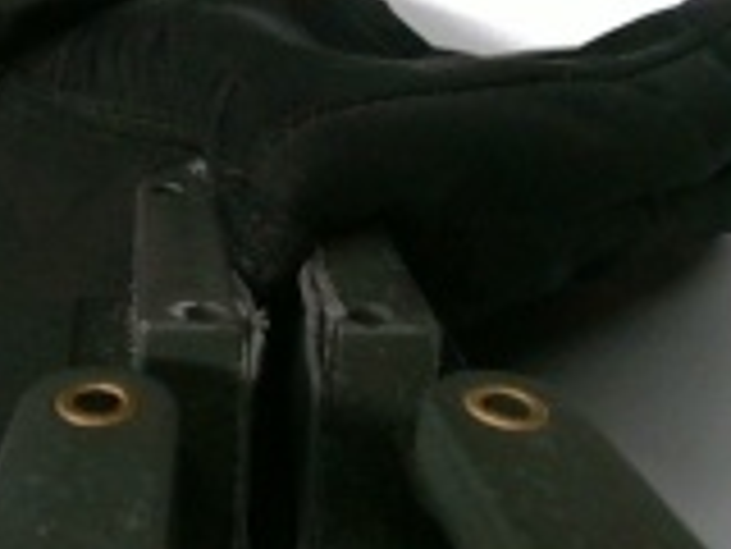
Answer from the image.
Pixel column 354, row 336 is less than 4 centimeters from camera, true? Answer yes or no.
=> no
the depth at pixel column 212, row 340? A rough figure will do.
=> 8 centimeters
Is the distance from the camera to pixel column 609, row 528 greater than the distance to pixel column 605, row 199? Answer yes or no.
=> no
